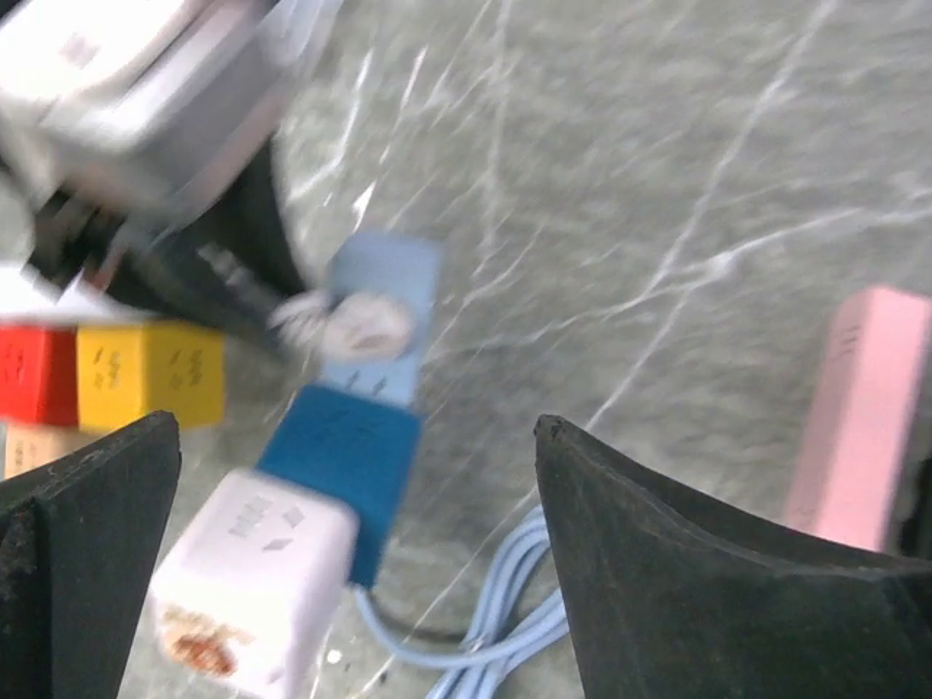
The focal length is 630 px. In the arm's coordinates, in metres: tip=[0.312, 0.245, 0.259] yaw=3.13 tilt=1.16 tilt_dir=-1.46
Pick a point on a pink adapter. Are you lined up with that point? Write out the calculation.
Pink adapter: pixel (849, 469)
Where the gripper would land, going straight down: (480, 487)
Gap right in the image ≈ 0.181 m
Gap up in the image ≈ 0.003 m
Image right, in the arm's axes = (cos(yaw), sin(yaw)) = (cos(3.13), sin(3.13)) = (-1.000, 0.012)
Image up, in the arm's axes = (-sin(yaw), cos(yaw)) = (-0.012, -1.000)
Move = gap right × image right + gap up × image up = 0.181 × (-1.000, 0.012) + 0.003 × (-0.012, -1.000) = (-0.181, -0.001) m
New position = tip + move = (0.312, 0.245) + (-0.181, -0.001) = (0.131, 0.244) m
Length of the move = √((-0.181)² + (-0.001)²) = 0.181 m
Lined up (within 0.02 m)? 0.181 ≥ 0.02, so no
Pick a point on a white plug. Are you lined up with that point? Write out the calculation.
White plug: pixel (249, 578)
Where the gripper would land, going straight down: (480, 487)
Gap right in the image ≈ -0.059 m
Gap up in the image ≈ -0.041 m
Image right, in the arm's axes = (cos(yaw), sin(yaw)) = (cos(3.13), sin(3.13)) = (-1.000, 0.012)
Image up, in the arm's axes = (-sin(yaw), cos(yaw)) = (-0.012, -1.000)
Move = gap right × image right + gap up × image up = -0.059 × (-1.000, 0.012) + (-0.041) × (-0.012, -1.000) = (0.059, 0.040) m
New position = tip + move = (0.312, 0.245) + (0.059, 0.040) = (0.371, 0.285) m
Length of the move = √(0.059² + 0.040²) = 0.071 m
Lined up (within 0.02 m)? 0.071 ≥ 0.02, so no
